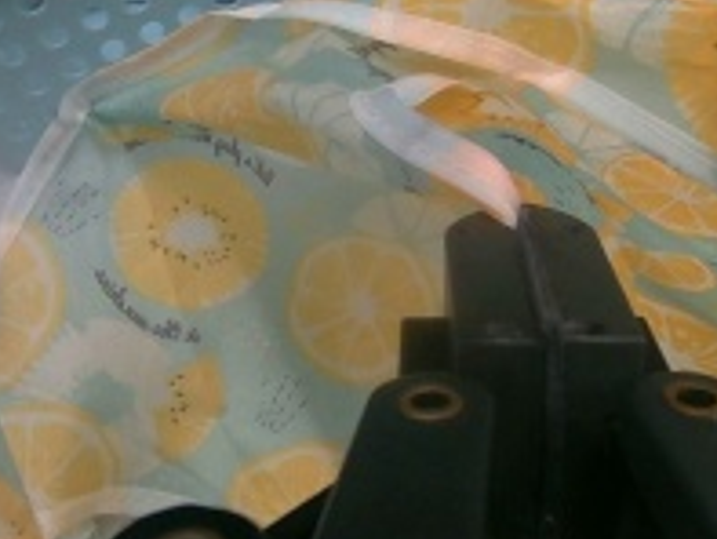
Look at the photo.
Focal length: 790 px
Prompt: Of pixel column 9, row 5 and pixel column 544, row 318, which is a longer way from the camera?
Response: pixel column 9, row 5

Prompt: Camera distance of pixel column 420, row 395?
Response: 0.077 m

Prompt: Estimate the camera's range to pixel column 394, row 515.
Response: 0.061 m

